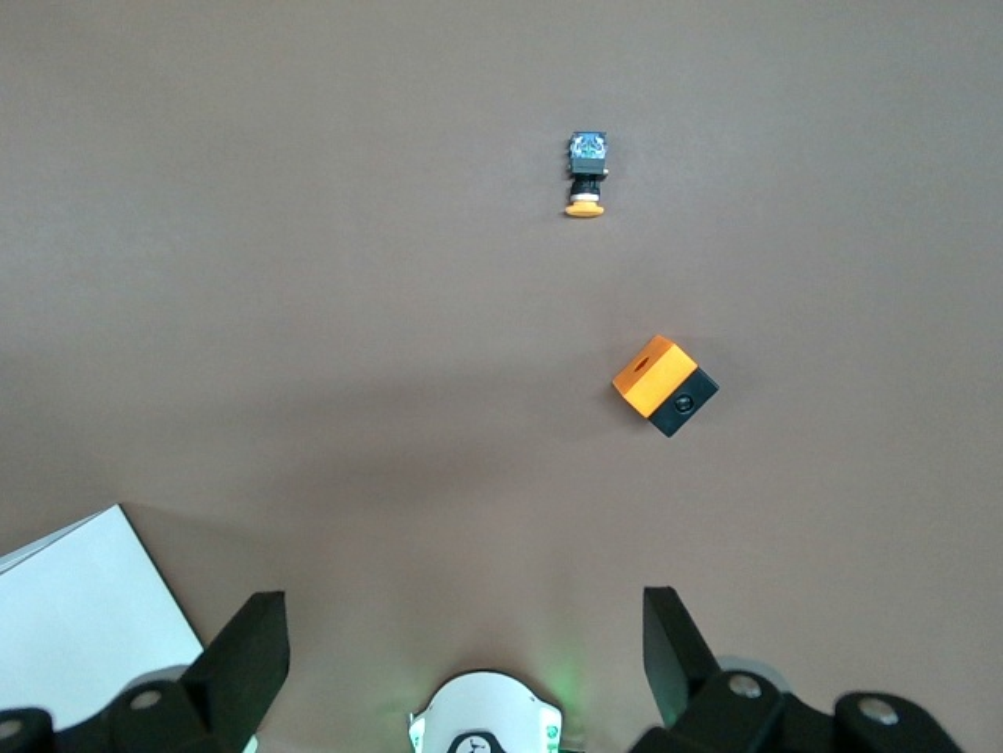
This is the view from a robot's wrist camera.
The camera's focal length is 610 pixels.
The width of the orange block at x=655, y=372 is 7.0 cm.
